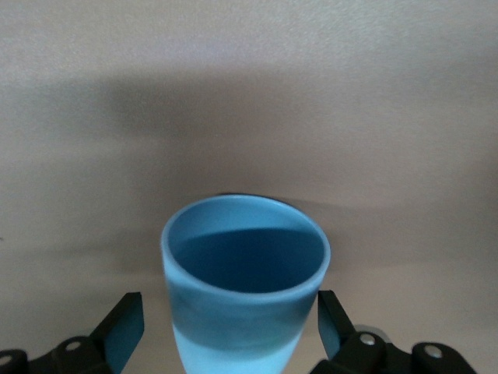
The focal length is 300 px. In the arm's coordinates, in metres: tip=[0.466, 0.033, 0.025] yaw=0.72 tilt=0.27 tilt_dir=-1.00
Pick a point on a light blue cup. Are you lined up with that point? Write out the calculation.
Light blue cup: at (246, 259)
Going straight down, the gripper lands at: (231, 297)
Gap right in the picture ≈ 0.007 m
Gap up in the picture ≈ 0.007 m
Picture right, in the arm's axes = (cos(yaw), sin(yaw)) = (cos(0.72), sin(0.72)) = (0.752, 0.659)
Picture up, in the arm's axes = (-sin(yaw), cos(yaw)) = (-0.659, 0.752)
Move = gap right · picture right + gap up · picture up = 0.007 · (0.752, 0.659) + 0.007 · (-0.659, 0.752) = (0.001, 0.010) m
Goal = tip + move = (0.466, 0.033) + (0.001, 0.010) = (0.467, 0.043) m
Distance to move = √(0.001² + 0.010²) = 0.010 m
Lined up (within 0.02 m)? 0.010 < 0.02, so yes
